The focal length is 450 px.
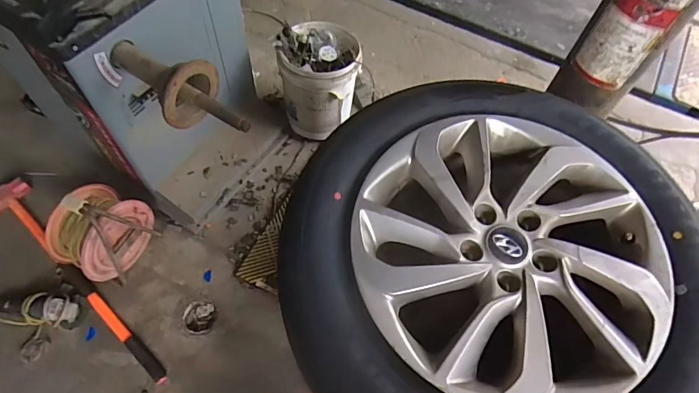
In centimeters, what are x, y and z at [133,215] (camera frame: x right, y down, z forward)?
(-67.9, 6.0, 142.3)

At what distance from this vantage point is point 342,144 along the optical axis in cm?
74.1

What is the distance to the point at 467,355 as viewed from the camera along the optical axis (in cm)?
58.6

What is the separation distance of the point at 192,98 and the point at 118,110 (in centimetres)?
29.1

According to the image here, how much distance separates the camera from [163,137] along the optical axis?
143.0 centimetres

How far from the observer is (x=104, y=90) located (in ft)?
3.88

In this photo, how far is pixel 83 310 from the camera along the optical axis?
142.8 centimetres

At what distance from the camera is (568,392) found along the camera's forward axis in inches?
22.04

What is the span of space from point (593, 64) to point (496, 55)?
1.33 metres

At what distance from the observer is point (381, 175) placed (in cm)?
70.9

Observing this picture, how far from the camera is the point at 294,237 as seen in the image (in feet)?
2.14

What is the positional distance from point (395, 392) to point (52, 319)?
1257mm

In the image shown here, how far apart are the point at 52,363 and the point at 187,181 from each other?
0.69 meters

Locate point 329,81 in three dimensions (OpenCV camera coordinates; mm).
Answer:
(-72, -407, 1604)

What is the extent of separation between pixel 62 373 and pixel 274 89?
131.1cm

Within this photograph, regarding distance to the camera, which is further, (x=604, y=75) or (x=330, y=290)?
(x=604, y=75)

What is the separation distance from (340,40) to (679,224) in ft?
4.34

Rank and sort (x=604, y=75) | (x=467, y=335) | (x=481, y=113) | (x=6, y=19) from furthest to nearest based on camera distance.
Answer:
(x=6, y=19), (x=604, y=75), (x=481, y=113), (x=467, y=335)

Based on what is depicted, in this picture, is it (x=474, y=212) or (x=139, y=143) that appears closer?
(x=474, y=212)

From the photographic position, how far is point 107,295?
1.47m

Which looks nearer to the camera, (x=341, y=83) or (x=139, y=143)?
(x=139, y=143)

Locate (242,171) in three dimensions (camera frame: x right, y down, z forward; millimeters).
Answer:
(-408, -96, 1719)

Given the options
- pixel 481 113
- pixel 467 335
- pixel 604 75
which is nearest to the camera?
pixel 467 335
